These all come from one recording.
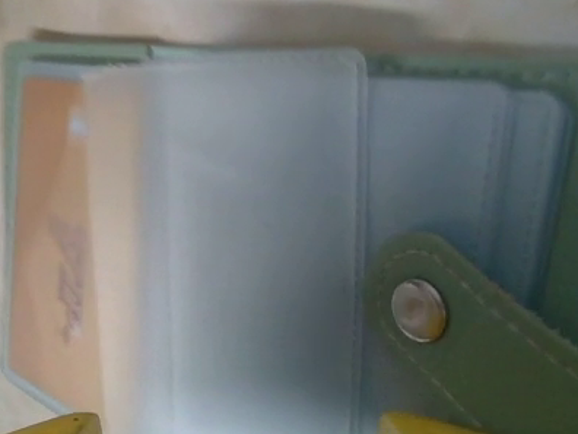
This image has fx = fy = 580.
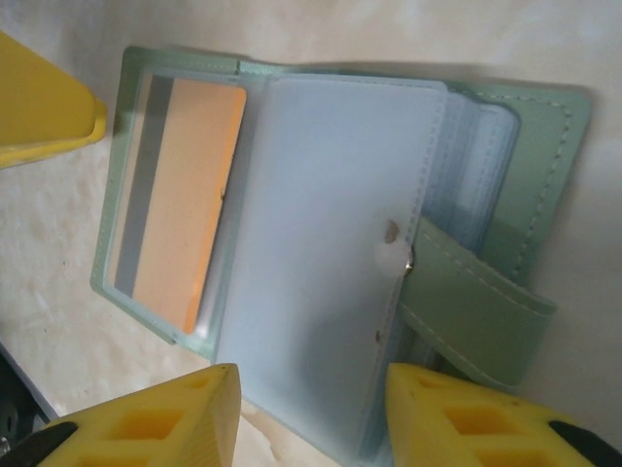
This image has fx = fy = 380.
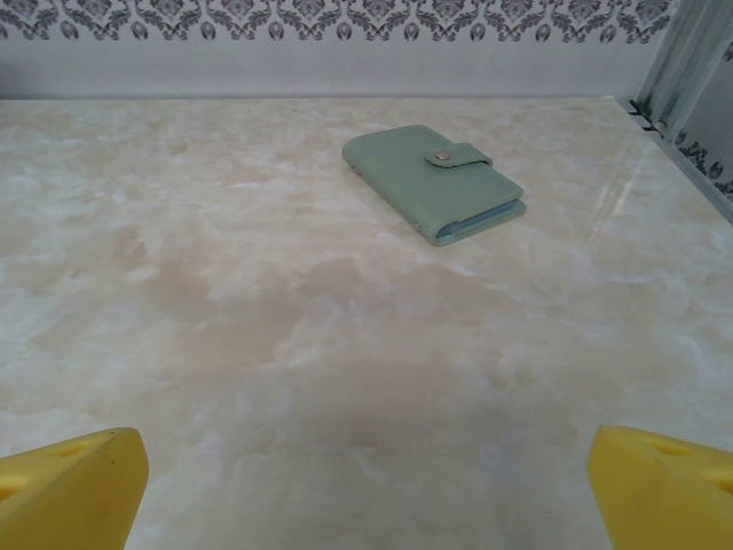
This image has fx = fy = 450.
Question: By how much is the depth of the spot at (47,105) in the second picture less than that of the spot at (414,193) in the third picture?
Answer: 169 millimeters.

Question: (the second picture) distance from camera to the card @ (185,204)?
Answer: Around 138 millimeters.

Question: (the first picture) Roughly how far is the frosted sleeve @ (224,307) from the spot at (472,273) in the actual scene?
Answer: Around 51 millimeters.

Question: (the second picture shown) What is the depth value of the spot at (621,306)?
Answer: Around 73 millimeters.

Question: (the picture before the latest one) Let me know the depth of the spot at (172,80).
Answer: Around 143 millimeters.

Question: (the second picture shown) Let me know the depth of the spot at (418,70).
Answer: Around 95 millimeters.

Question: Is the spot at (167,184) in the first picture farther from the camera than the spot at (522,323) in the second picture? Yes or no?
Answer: Yes.

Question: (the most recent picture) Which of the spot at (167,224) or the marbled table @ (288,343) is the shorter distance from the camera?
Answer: The marbled table @ (288,343).

